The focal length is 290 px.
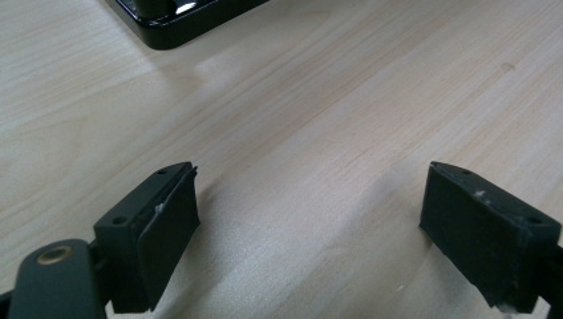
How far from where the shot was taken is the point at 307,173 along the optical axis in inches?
4.40

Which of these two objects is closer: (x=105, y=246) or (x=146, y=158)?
(x=105, y=246)

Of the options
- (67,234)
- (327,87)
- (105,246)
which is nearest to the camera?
(105,246)

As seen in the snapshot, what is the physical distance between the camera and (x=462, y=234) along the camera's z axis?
0.219 feet

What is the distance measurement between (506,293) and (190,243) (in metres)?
0.087

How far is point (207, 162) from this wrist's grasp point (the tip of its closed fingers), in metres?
0.039

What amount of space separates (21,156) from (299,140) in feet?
0.366

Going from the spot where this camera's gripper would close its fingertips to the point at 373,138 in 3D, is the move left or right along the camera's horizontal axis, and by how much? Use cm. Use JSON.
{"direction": "right", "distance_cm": 2.8}

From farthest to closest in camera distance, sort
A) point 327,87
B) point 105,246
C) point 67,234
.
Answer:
point 327,87 → point 67,234 → point 105,246

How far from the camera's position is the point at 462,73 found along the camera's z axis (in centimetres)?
13.6

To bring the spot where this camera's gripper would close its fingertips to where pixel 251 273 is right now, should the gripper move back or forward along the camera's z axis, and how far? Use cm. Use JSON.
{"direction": "back", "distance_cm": 1.9}

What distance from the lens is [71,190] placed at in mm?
108

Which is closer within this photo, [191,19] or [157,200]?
[157,200]

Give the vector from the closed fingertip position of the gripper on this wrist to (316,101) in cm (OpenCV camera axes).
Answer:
(0.6, -3.3, 1.5)

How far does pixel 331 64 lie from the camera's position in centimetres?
13.9

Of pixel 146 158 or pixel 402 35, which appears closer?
pixel 146 158

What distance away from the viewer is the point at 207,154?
0.115 m

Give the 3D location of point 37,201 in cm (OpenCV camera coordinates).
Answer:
(-9.0, 1.5, 10.6)

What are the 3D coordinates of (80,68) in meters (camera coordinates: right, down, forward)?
(-0.096, -0.044, 0.137)

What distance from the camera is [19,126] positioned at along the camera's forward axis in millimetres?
121

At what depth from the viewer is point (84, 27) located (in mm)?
150

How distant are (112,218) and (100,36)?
128 millimetres

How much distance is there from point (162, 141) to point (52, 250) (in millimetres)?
64

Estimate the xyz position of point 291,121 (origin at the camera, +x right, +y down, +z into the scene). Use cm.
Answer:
(0.4, -1.6, 12.3)

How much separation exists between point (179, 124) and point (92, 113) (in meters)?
0.040

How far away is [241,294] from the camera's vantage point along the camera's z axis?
92mm

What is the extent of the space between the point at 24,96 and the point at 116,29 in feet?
0.175
